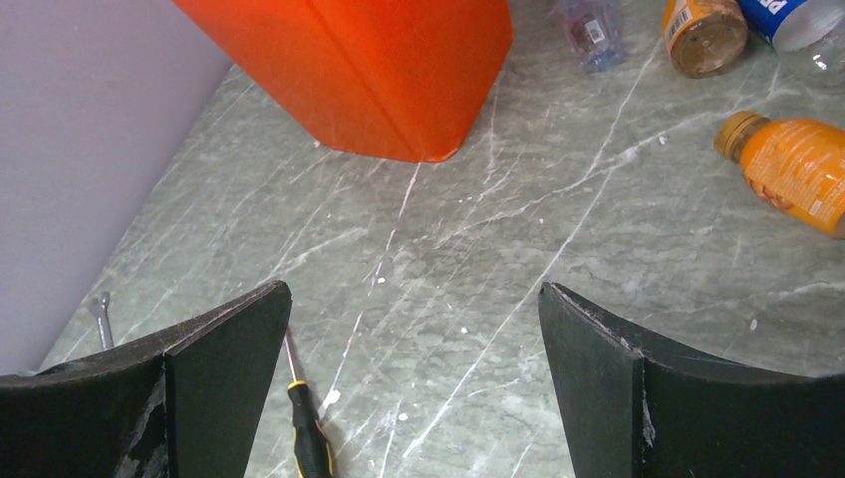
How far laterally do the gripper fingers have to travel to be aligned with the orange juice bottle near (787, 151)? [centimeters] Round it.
right: 27
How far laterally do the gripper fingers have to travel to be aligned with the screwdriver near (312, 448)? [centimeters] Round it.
left: 10
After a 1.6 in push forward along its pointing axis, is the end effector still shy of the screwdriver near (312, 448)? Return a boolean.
False
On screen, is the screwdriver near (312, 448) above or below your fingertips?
Below
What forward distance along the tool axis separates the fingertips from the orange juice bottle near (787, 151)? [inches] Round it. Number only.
7
